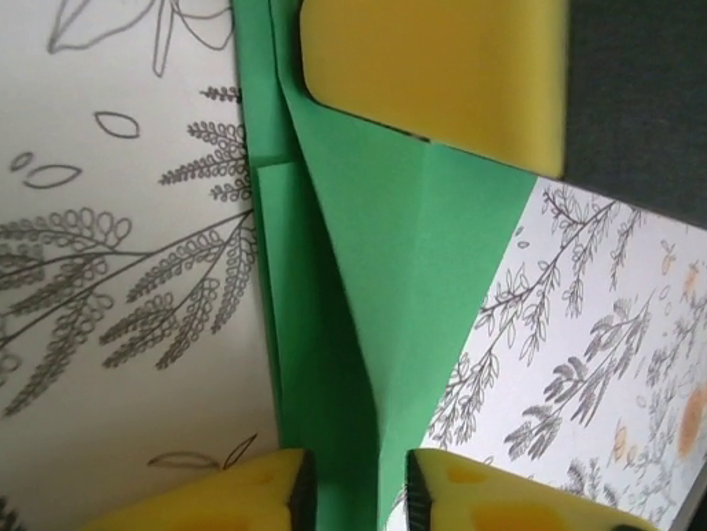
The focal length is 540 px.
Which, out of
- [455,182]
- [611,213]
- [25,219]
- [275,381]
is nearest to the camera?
[25,219]

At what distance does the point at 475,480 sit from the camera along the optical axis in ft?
0.25

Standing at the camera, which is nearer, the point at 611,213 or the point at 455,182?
the point at 455,182

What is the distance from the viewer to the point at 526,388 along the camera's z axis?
152mm

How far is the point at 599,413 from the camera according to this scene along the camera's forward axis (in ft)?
0.64

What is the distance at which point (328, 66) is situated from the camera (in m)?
0.08

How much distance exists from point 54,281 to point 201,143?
0.088 feet

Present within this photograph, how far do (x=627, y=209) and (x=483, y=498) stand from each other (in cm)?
14.7

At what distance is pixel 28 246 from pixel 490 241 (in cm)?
9.6

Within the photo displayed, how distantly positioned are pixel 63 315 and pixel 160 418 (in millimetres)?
21

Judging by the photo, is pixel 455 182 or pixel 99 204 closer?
pixel 99 204

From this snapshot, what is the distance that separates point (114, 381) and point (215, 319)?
1.6 centimetres

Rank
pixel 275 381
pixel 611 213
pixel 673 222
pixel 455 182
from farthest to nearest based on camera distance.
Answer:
pixel 673 222 > pixel 611 213 > pixel 455 182 > pixel 275 381

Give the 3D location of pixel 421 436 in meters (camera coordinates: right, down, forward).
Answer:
(0.015, 0.038, 0.118)

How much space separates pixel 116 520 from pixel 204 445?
0.057ft

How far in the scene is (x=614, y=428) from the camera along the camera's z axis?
0.676ft

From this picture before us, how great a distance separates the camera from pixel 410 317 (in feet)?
0.36

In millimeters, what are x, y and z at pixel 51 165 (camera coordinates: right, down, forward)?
(-36, -12, 63)

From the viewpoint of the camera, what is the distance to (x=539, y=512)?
7.0 centimetres

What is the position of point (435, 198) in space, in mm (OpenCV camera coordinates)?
(17, -14, 111)

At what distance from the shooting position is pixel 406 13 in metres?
0.07

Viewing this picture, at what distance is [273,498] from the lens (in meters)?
0.07
